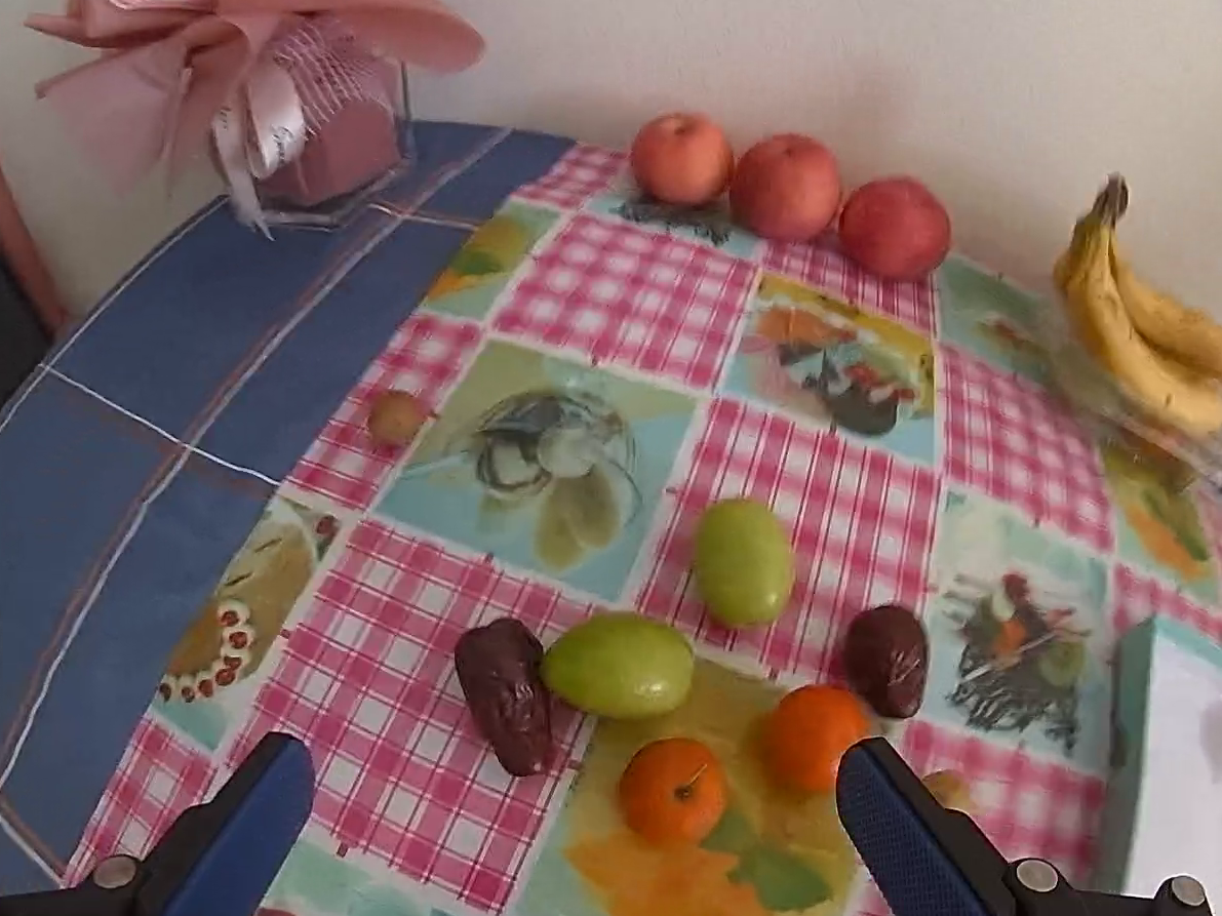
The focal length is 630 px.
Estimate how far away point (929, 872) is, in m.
0.070
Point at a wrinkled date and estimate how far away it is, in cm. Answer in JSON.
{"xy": [499, 656], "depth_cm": 20.3}
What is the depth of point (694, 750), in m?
0.192
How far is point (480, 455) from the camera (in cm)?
28.0
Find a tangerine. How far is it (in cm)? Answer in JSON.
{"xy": [670, 791], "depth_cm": 18.5}
